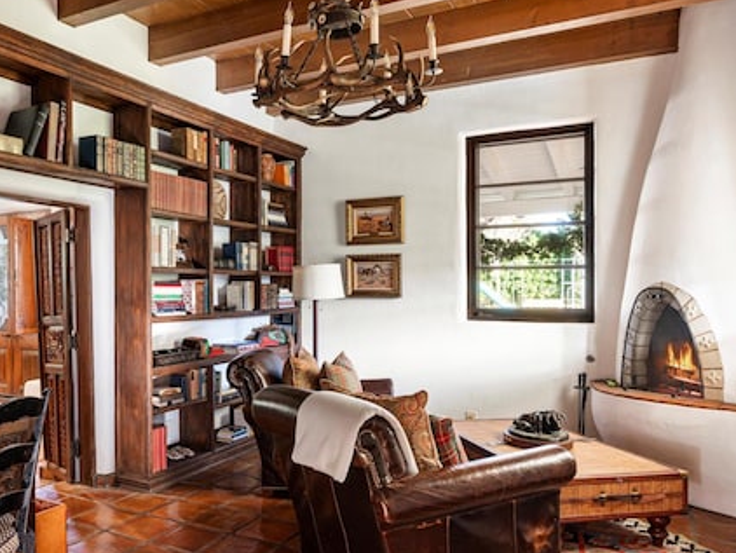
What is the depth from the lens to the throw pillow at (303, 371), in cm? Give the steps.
Edge pixels: (301, 347), (301, 389)
Actual size across the view ~ 22.6 cm
Size in pixels = 389 - 347 = 42 px
Focal length ~ 630 px
Distance = focal length * actual size / size in pixels = 630 * 22.6 / 42 = 339.0 cm
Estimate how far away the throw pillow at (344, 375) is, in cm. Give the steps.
Edge pixels: (344, 351), (344, 392)
Actual size across the view ~ 21.8 cm
Size in pixels = 392 - 351 = 41 px
Distance = focal length * actual size / size in pixels = 630 * 21.8 / 41 = 335.0 cm
